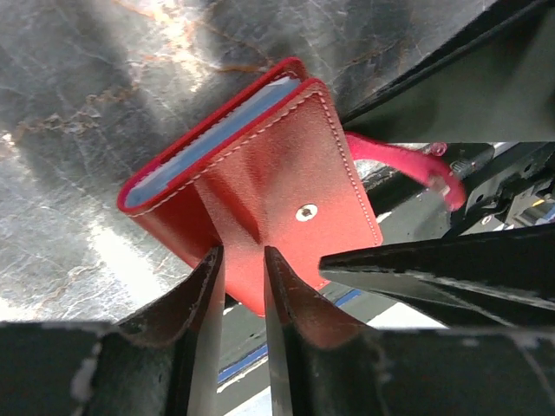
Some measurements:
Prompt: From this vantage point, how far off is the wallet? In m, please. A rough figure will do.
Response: 0.13

